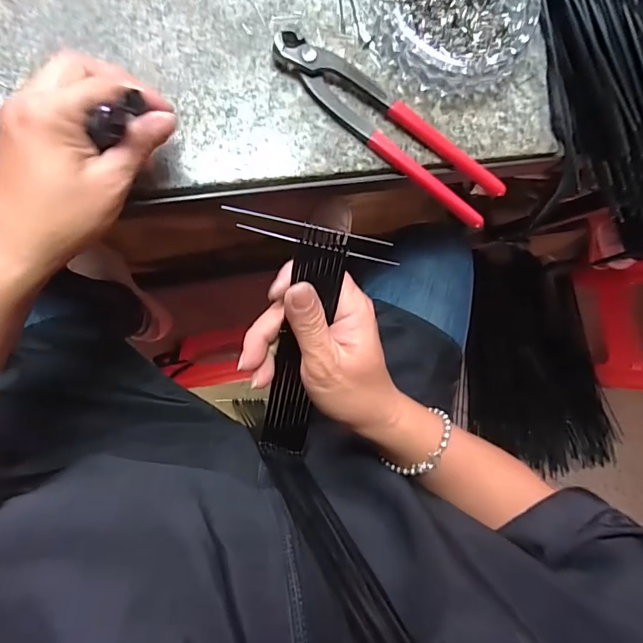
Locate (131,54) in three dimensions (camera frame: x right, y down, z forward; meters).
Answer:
(-0.132, -0.186, 0.283)

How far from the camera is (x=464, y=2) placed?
31.2cm

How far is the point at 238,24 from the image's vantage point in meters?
0.297

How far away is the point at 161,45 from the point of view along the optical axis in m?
0.288

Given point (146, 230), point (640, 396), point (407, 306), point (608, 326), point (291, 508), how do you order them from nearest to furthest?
point (291, 508)
point (407, 306)
point (146, 230)
point (608, 326)
point (640, 396)

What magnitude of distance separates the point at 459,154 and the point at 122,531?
33.0 centimetres

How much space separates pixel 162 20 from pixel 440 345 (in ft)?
1.248

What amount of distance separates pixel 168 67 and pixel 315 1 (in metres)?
0.121

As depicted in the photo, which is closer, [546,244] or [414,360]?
[414,360]

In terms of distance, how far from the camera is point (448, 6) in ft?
1.017

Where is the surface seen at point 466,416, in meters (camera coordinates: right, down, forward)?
(0.391, 0.255, 1.177)

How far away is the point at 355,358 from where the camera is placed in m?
0.254

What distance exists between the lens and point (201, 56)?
0.293 metres

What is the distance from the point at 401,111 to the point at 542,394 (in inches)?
44.51

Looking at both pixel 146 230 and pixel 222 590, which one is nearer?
pixel 222 590

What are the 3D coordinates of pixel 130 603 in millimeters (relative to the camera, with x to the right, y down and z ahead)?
(-83, 121, 187)

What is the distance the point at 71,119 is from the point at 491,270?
1.131 m

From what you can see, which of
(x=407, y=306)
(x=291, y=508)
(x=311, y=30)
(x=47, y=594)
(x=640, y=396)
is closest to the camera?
(x=47, y=594)

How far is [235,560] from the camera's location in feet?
0.705

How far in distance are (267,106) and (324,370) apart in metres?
0.196

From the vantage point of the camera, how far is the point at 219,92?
29.5 cm

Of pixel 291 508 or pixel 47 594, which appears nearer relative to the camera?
pixel 47 594

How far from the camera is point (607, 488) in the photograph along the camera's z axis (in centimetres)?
128.9
